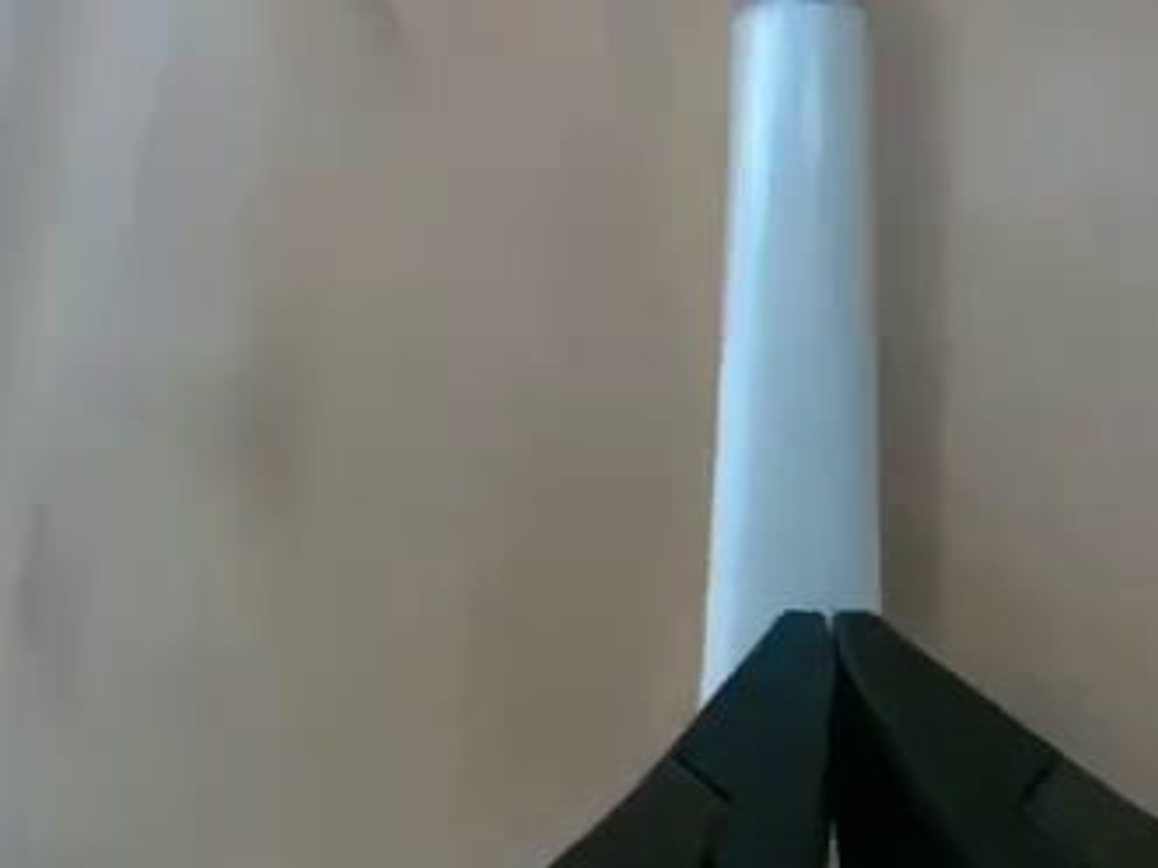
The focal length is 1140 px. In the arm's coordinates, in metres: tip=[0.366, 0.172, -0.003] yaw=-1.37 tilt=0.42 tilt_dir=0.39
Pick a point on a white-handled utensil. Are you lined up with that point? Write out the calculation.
White-handled utensil: at (799, 323)
Spot straight below the gripper: (839, 664)
Error right in the image ≈ -0.003 m
Error up in the image ≈ 0.033 m
Image right, in the arm's axes = (cos(yaw), sin(yaw)) = (cos(-1.37), sin(-1.37)) = (0.199, -0.980)
Image up, in the arm's axes = (-sin(yaw), cos(yaw)) = (0.980, 0.199)
Move = error right × image right + error up × image up = -0.003 × (0.199, -0.980) + 0.033 × (0.980, 0.199) = (0.032, 0.010) m
New position = tip + move = (0.366, 0.172) + (0.032, 0.010) = (0.398, 0.182) m
Length of the move = √(0.032² + 0.010²) = 0.034 m
Lined up (within 0.02 m)? 0.034 ≥ 0.02, so no
